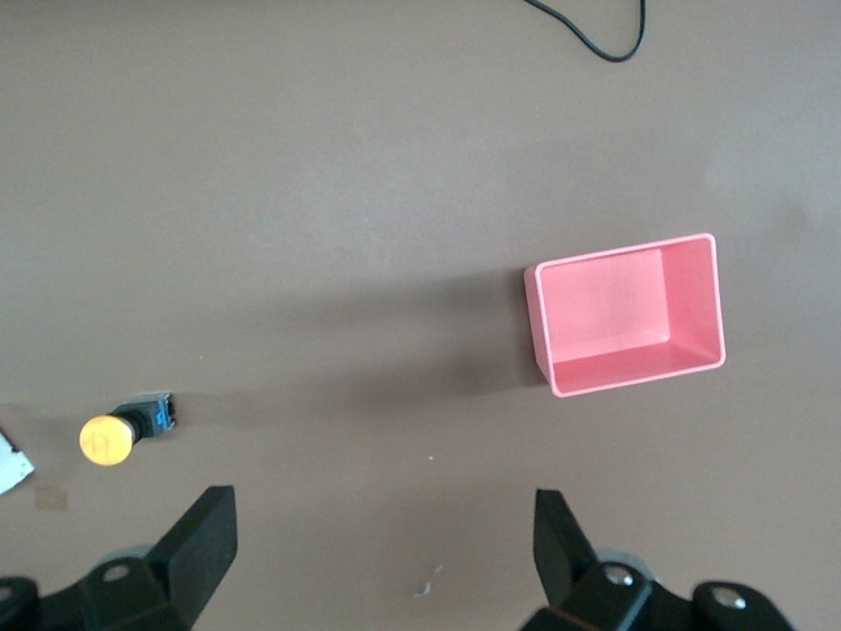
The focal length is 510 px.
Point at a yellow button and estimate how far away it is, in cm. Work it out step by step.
Position in the image: (107, 437)
Edge pixels: (79, 440), (133, 440)
Apparent size = 133 - 79 = 54 px
Physical size ≈ 4.0 cm
Distance = focal length · physical size / apparent size = 510 · 4.0 / 54 = 37.8 cm
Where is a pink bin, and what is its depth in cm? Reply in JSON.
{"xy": [623, 316], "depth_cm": 47.0}
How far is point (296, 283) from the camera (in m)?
0.45
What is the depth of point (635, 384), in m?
0.48
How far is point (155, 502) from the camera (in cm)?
46.9
